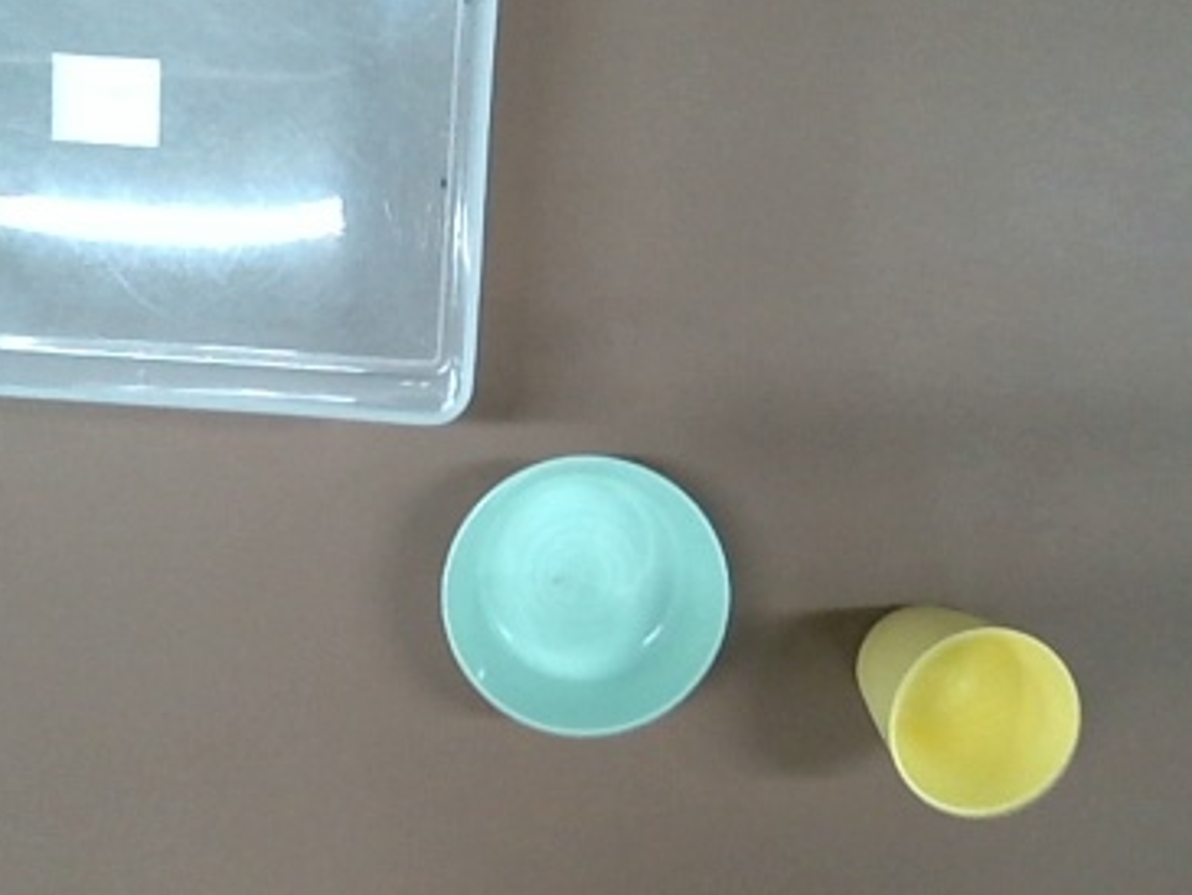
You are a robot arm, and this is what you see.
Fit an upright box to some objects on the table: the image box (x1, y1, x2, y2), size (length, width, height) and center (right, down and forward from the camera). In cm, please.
- yellow cup: [856, 608, 1081, 817], [8.2, 7.7, 8.1], [15.4, 10.5, 55.0] cm
- turquoise bowl: [441, 454, 732, 738], [12.3, 11.8, 2.6], [-0.5, 6.6, 56.1] cm

